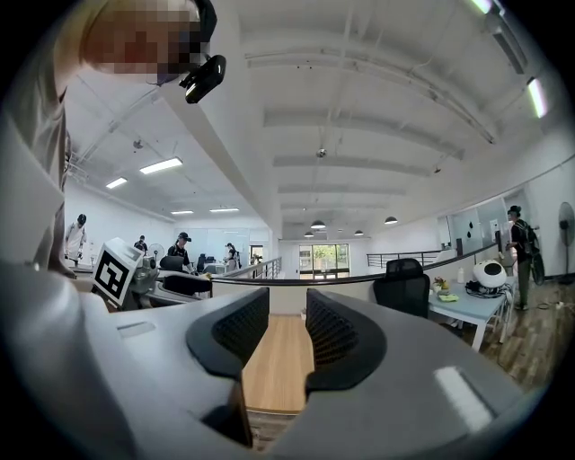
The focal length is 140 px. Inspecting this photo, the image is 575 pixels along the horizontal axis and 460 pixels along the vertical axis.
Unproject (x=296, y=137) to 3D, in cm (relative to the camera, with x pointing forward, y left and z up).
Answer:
(279.2, -24.4, 203.1)

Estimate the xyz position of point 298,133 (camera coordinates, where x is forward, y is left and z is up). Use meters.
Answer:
(2.677, -0.276, 2.047)

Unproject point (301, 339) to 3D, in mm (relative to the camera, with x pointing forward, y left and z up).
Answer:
(664, -89, -672)

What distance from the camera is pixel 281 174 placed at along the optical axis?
4.281 meters

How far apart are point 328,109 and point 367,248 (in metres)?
7.571

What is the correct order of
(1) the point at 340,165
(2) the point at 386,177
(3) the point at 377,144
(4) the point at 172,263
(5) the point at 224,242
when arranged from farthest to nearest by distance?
(5) the point at 224,242 > (2) the point at 386,177 > (1) the point at 340,165 > (3) the point at 377,144 > (4) the point at 172,263

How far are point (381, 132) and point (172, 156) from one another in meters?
5.236

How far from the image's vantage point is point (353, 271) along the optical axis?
701.0 centimetres

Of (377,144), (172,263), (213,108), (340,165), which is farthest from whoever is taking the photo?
(340,165)

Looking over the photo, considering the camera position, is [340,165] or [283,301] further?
[340,165]

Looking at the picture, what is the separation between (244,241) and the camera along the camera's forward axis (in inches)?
237.05

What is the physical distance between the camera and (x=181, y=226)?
19.503ft

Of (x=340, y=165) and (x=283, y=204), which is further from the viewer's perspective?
(x=283, y=204)

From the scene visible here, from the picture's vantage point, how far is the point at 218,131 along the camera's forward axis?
0.950 metres

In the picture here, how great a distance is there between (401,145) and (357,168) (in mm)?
1441

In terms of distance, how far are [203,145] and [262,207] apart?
1.987m

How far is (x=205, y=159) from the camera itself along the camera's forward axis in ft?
10.819

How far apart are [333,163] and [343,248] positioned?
16.995 feet

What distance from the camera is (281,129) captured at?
2568mm

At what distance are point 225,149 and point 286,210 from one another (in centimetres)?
542.4

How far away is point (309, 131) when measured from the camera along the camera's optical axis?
8.550 ft

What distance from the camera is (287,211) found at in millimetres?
6644

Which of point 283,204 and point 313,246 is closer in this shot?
point 283,204
